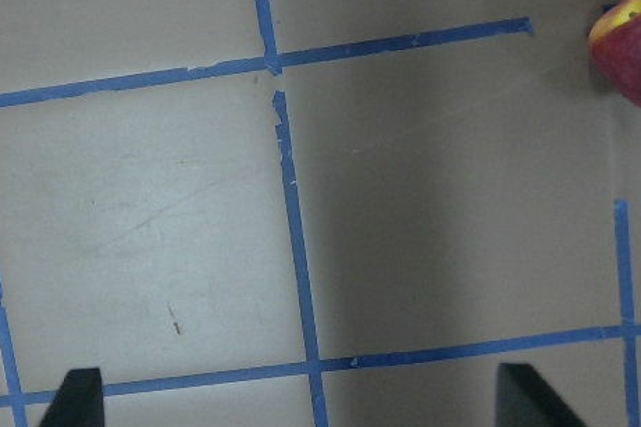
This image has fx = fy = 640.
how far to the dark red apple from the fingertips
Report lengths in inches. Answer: About 14.0 inches straight-line.
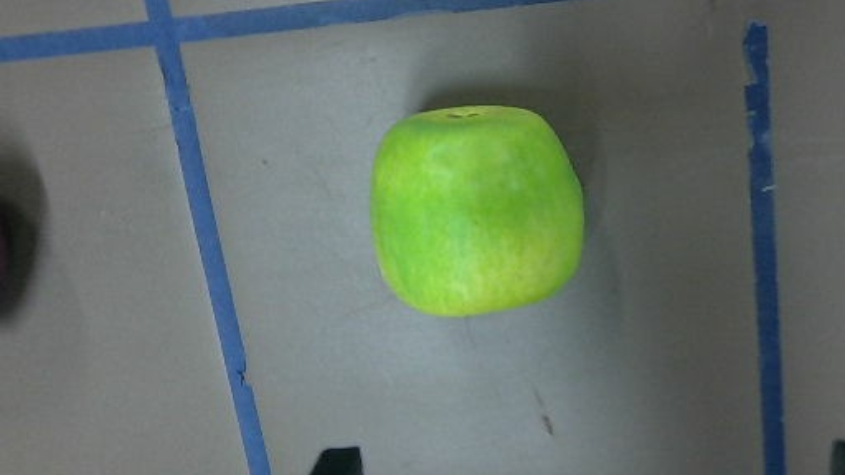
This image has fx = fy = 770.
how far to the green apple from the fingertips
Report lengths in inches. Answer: About 4.5 inches straight-line.
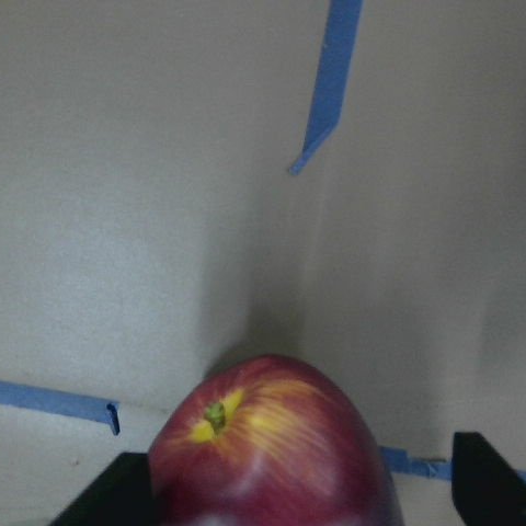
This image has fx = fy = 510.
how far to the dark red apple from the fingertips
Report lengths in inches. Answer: About 1.3 inches straight-line.
